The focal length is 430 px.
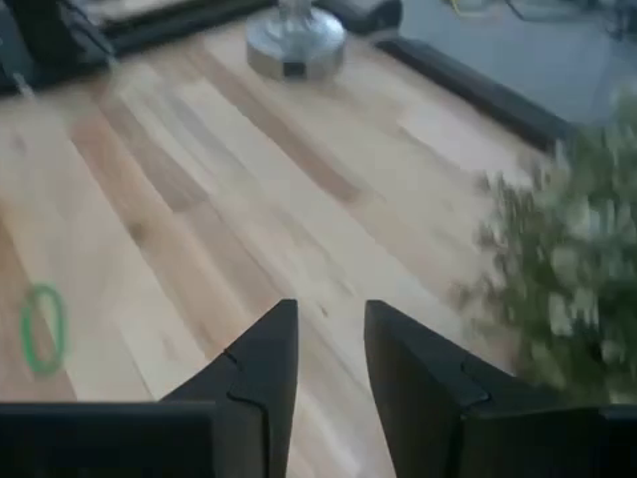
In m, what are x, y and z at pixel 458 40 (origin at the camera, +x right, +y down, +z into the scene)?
(0.741, -1.057, 2.346)

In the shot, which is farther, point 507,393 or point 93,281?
point 93,281

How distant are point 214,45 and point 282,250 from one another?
1.180 feet

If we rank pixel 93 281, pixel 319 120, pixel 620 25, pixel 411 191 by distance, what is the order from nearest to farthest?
pixel 93 281 → pixel 411 191 → pixel 319 120 → pixel 620 25

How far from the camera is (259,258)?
36.9cm

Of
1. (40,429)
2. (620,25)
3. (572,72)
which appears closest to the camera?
(40,429)

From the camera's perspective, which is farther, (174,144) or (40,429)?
(174,144)

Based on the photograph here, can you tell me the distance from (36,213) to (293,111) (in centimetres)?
28.7

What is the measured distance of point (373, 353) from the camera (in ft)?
0.32

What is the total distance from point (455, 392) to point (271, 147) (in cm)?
41.7

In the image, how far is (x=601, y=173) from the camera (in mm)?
189

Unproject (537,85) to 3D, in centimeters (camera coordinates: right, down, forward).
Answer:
(104.2, -72.9, 211.5)

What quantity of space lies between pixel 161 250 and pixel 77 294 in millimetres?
75

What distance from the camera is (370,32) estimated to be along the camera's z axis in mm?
596

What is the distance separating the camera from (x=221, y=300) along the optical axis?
342 millimetres

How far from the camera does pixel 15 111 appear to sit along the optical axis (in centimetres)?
47.9

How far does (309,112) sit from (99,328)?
0.32 m

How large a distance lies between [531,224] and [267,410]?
178 millimetres

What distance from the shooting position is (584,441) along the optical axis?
39mm

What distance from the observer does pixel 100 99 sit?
19.62 inches

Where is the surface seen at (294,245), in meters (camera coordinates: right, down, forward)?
(-0.021, 0.006, 0.379)

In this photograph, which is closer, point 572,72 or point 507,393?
point 507,393

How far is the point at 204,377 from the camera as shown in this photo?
65mm
